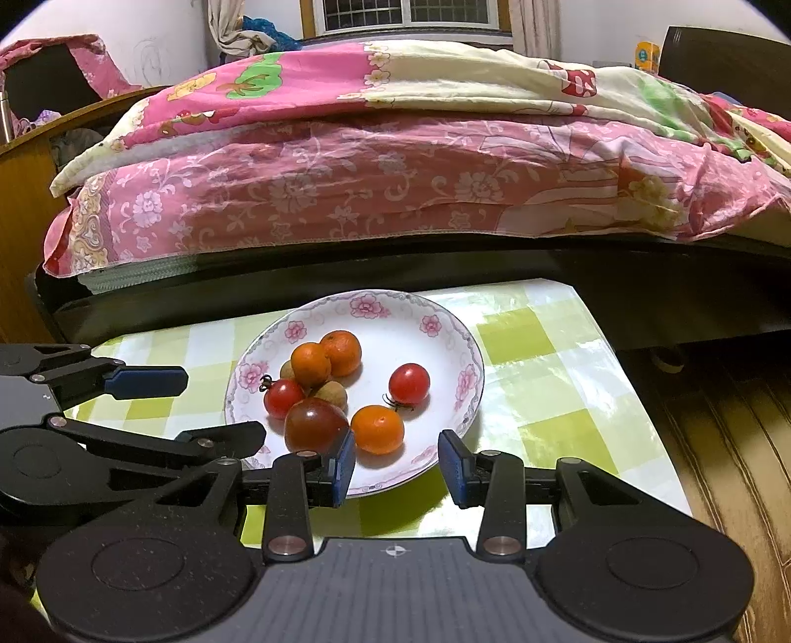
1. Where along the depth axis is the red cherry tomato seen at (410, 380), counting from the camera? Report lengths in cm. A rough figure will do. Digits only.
24
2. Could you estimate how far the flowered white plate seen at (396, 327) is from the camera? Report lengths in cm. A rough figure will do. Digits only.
30
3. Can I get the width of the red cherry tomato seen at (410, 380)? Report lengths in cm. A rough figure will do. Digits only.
3
